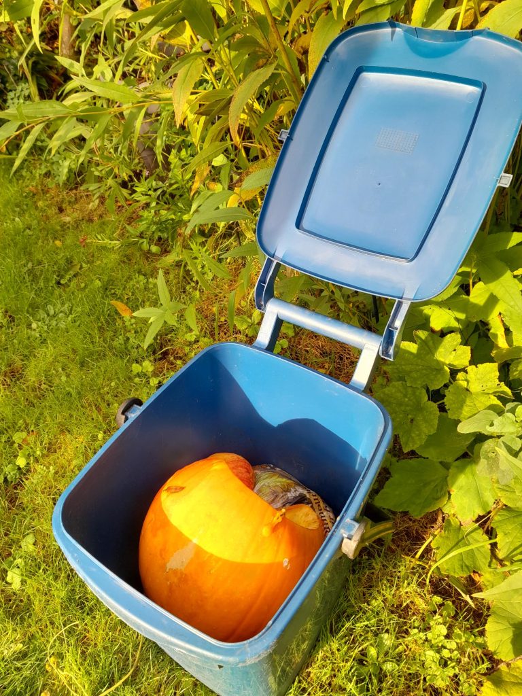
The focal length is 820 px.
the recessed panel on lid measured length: 22.2 cm.
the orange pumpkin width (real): 18.0 cm.
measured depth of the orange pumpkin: 87.3 cm.
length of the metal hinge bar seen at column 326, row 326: 17.3 cm.
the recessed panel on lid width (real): 14.8 cm.
